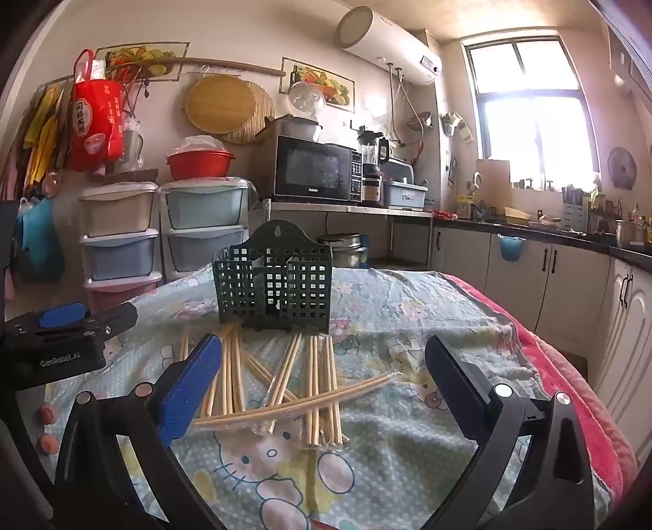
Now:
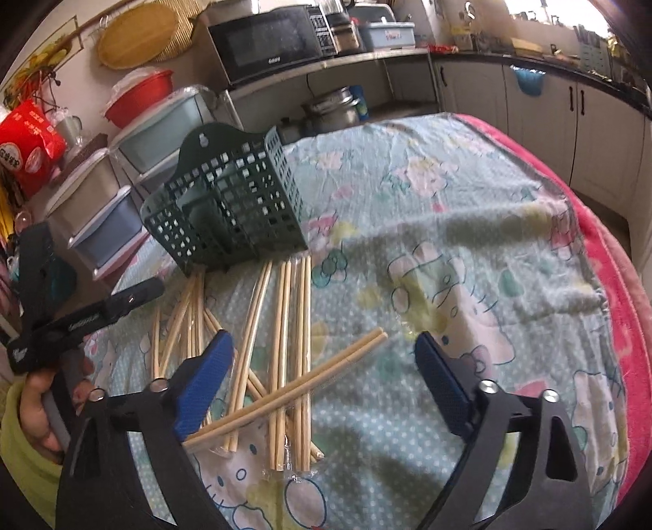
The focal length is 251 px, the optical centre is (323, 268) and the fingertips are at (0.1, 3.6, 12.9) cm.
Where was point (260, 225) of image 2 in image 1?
[302, 306]
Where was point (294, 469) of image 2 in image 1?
[327, 444]
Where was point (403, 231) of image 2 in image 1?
[399, 332]
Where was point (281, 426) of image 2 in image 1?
[316, 418]
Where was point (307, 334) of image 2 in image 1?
[334, 374]
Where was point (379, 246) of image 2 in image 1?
[382, 339]
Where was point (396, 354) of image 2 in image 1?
[395, 389]
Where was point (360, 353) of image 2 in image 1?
[375, 383]
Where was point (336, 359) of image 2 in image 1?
[358, 384]
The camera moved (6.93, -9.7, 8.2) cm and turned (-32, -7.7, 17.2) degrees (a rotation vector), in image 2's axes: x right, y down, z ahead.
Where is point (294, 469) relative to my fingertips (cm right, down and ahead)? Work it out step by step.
Same point in image 1: (327, 444)
Lens distortion: too large to triangulate
Depth by eye ~ 11.2 cm
Right of the camera ~ -1.7 cm
Down from the camera ~ 11.9 cm
From the fingertips = (right, down, depth) - fingertips = (-1.7, 11.9, 11.2) - (0.1, 3.6, 12.9) = (-1.8, 8.3, -1.7) cm
If I closed now, would that point be between the fingertips? no
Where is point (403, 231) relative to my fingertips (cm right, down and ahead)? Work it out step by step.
Same point in image 1: (399, 332)
Lens distortion: too large to triangulate
Depth by eye ~ 21.7 cm
Right of the camera ~ 7.2 cm
Down from the camera ~ -3.3 cm
From the fingertips = (right, down, depth) - fingertips = (7.2, -3.3, 21.7) - (0.1, 3.6, 12.9) = (7.1, -6.9, 8.8) cm
If I closed now, would that point be between the fingertips? no
